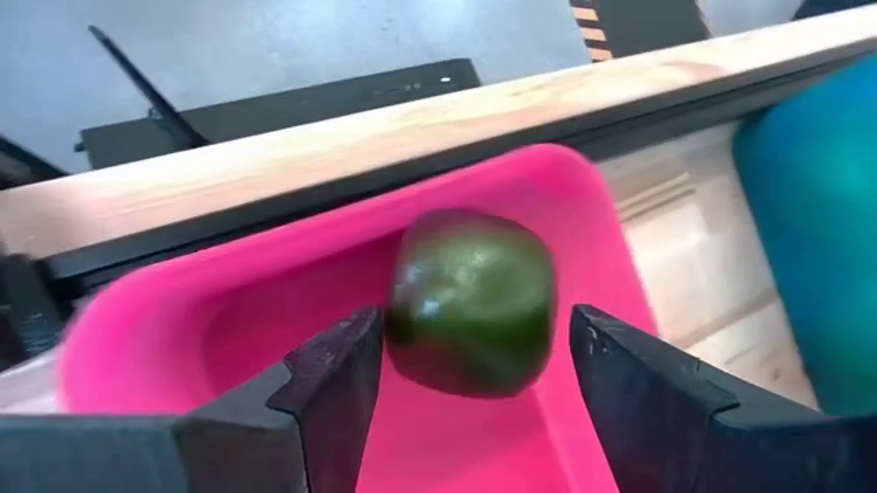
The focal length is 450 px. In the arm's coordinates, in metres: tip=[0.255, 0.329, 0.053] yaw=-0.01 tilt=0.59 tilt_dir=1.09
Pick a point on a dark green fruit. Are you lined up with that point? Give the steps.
Dark green fruit: pixel (470, 322)
Where the gripper would land: (482, 327)
Error right in the image ≈ -0.006 m
Error up in the image ≈ 0.001 m
Image right, in the arm's axes = (cos(yaw), sin(yaw)) = (cos(-0.01), sin(-0.01)) = (1.000, -0.010)
Image up, in the arm's axes = (-sin(yaw), cos(yaw)) = (0.010, 1.000)
Move = error right × image right + error up × image up = -0.006 × (1.000, -0.010) + 0.001 × (0.010, 1.000) = (-0.006, 0.001) m
Target = tip + move = (0.255, 0.329) + (-0.006, 0.001) = (0.249, 0.330) m
Distance to move = √((-0.006)² + 0.001²) = 0.006 m
Lined up (within 0.02 m)? 0.006 < 0.02, so yes
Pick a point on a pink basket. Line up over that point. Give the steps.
Pink basket: pixel (199, 319)
Where the gripper would land: (482, 327)
Error right in the image ≈ -0.074 m
Error up in the image ≈ 0.002 m
Image right, in the arm's axes = (cos(yaw), sin(yaw)) = (cos(-0.01), sin(-0.01)) = (1.000, -0.010)
Image up, in the arm's axes = (-sin(yaw), cos(yaw)) = (0.010, 1.000)
Move = error right × image right + error up × image up = -0.074 × (1.000, -0.010) + 0.002 × (0.010, 1.000) = (-0.074, 0.003) m
Target = tip + move = (0.255, 0.329) + (-0.074, 0.003) = (0.181, 0.332) m
Distance to move = √((-0.074)² + 0.003²) = 0.074 m
Lined up before the move (within 0.02 m)? 0.074 ≥ 0.02, so no
